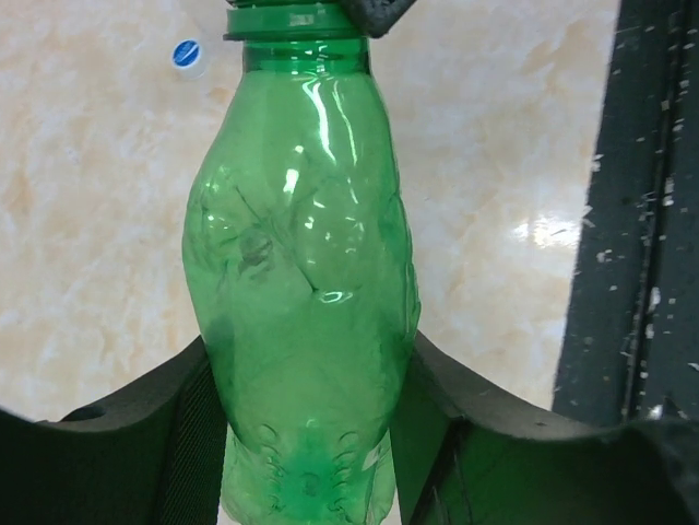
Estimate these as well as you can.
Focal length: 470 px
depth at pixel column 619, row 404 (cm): 26.8
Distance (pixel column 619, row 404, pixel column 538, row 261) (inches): 3.5
